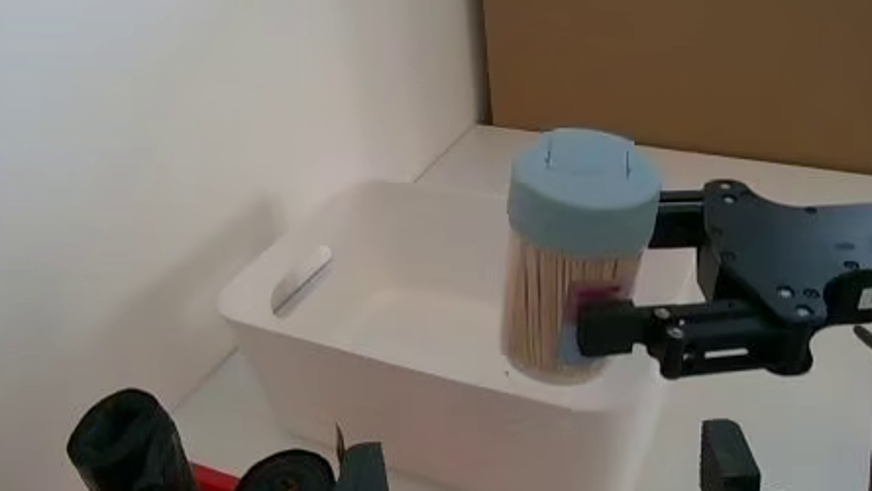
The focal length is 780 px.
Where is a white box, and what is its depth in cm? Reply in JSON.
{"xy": [433, 376], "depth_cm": 44.5}
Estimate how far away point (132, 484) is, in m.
0.354
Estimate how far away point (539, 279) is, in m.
0.261
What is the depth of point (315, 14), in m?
0.683
